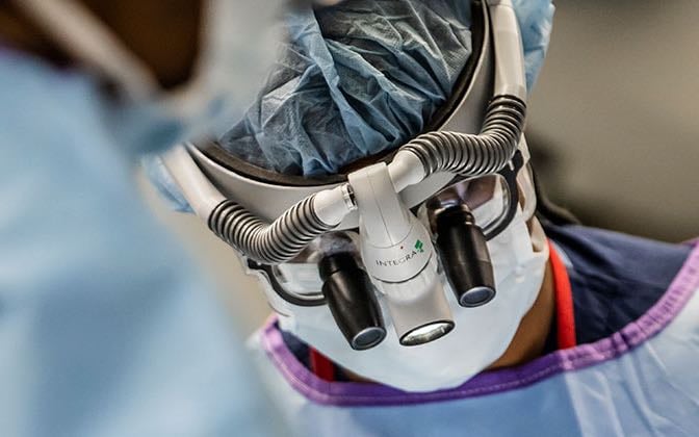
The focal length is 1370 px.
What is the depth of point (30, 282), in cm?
42.9
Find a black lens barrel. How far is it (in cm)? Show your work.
Position in the image: (465, 256)
Endpoints: (450, 206), (480, 305)
Apparent size = √((480 − 450)² + (305 − 206)²) = 103 px
Real size ≈ 5.0 cm
Distance = focal length × real size / apparent size = 1370 × 5.0 / 103 = 66.5 cm
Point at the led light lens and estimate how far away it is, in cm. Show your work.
Position in the image: (426, 333)
Endpoints: (400, 342), (452, 324)
Apparent size = √((452 − 400)² + (342 − 324)²) = 55 px
Real size ≈ 2.8 cm
Distance = focal length × real size / apparent size = 1370 × 2.8 / 55 = 69.7 cm
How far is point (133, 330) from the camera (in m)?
0.438
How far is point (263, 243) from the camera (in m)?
0.648
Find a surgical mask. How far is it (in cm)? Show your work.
Position in the image: (466, 332)
Endpoints: (335, 361), (543, 276)
Apparent size = √((543 − 335)² + (361 − 276)²) = 225 px
Real size ≈ 12.1 cm
Distance = focal length × real size / apparent size = 1370 × 12.1 / 225 = 73.7 cm
